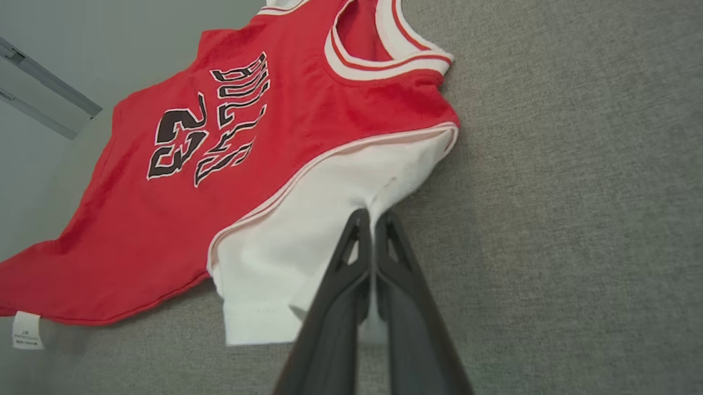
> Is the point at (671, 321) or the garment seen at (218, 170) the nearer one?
point at (671, 321)
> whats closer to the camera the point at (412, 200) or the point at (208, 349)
point at (412, 200)
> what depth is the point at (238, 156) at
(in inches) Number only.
11
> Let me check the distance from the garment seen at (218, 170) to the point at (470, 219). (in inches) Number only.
8
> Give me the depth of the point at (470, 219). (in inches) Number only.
7
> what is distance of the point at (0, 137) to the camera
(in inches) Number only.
35
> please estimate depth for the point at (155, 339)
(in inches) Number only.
10
